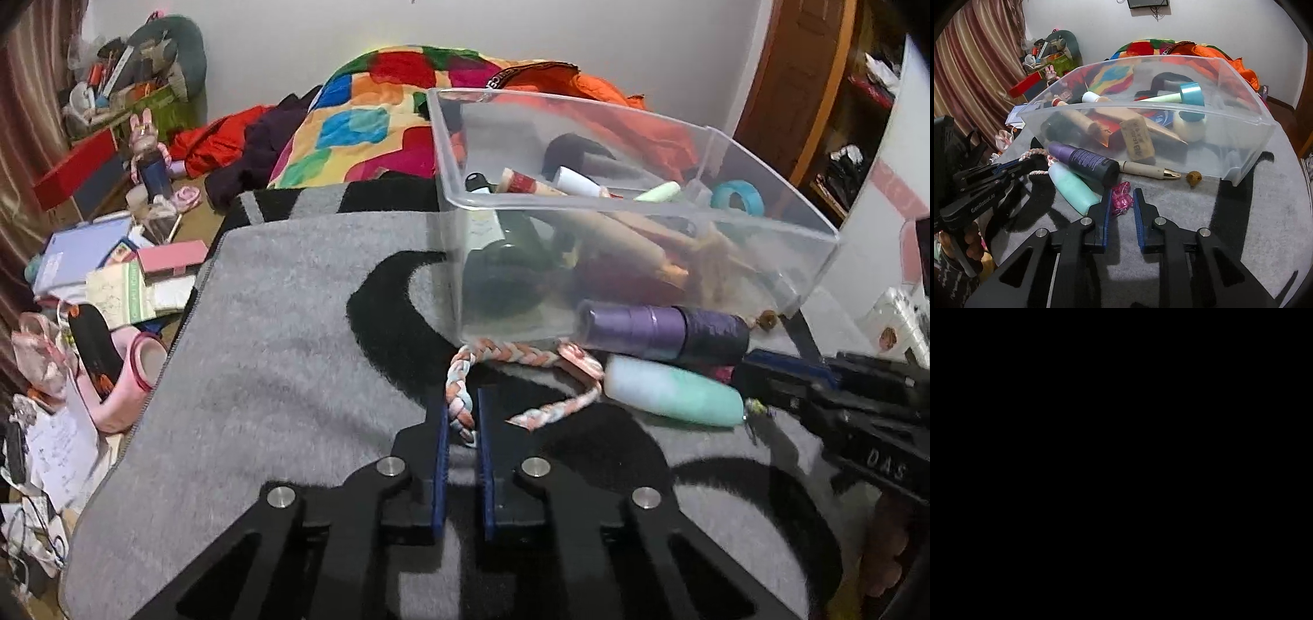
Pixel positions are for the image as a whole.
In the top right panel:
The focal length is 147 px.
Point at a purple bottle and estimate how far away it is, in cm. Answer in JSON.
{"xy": [1085, 159], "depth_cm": 12.5}
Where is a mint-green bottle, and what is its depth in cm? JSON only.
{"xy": [1071, 187], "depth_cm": 13.0}
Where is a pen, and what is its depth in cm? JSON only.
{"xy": [1147, 171], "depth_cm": 13.3}
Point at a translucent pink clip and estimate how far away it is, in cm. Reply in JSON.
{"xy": [1122, 198], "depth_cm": 12.3}
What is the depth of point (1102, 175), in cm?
11.7
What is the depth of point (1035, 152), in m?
0.187
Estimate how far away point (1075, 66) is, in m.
1.562
